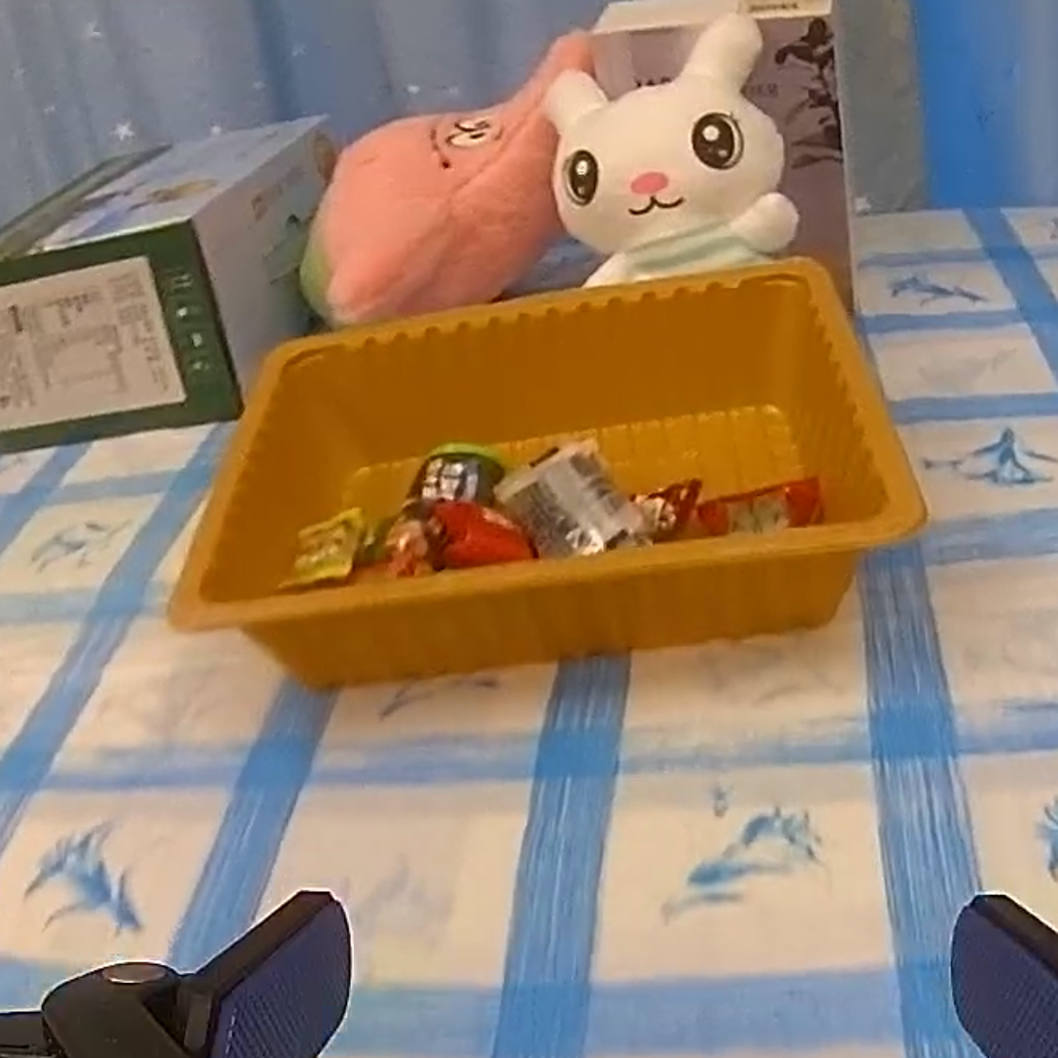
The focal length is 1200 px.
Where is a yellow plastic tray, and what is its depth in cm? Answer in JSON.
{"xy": [730, 383], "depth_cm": 56.8}
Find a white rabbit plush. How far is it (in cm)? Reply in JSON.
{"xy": [668, 173], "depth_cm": 56.8}
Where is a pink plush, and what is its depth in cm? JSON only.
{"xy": [436, 210], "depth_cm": 66.3}
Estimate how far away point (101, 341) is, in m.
0.646
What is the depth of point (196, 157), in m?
0.753
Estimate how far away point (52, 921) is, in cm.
38.0
